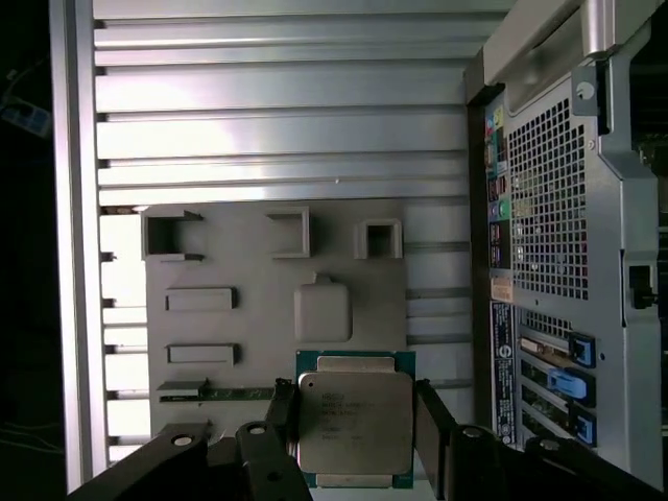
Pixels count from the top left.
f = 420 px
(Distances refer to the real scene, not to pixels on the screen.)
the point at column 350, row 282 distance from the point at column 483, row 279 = 11.0 centimetres
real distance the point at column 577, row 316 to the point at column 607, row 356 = 2.9 centimetres
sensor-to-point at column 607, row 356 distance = 19.8 centimetres
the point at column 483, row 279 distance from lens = 33.8 centimetres
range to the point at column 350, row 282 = 34.9 centimetres
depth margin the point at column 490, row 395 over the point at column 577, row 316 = 11.8 centimetres
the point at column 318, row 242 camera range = 34.8 centimetres
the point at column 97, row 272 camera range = 35.1 centimetres
